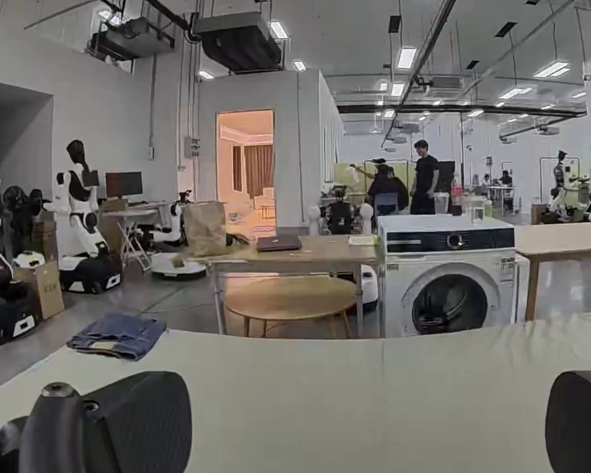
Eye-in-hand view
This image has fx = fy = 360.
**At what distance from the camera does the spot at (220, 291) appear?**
about 1963 mm

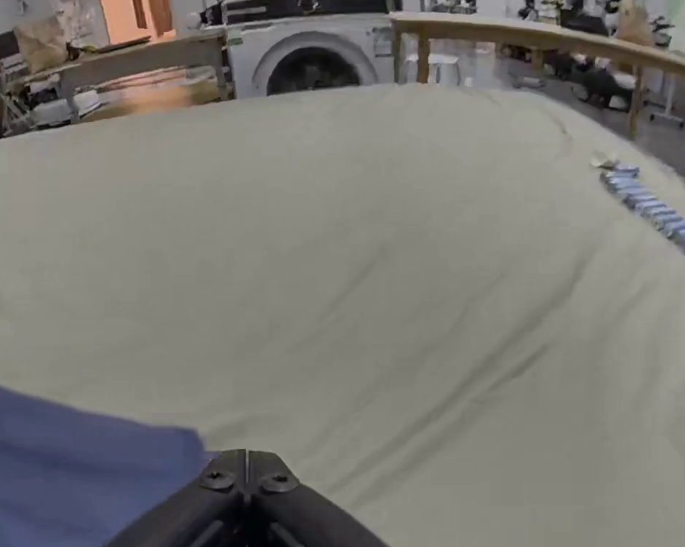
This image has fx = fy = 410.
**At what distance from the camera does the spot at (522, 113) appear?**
about 837 mm

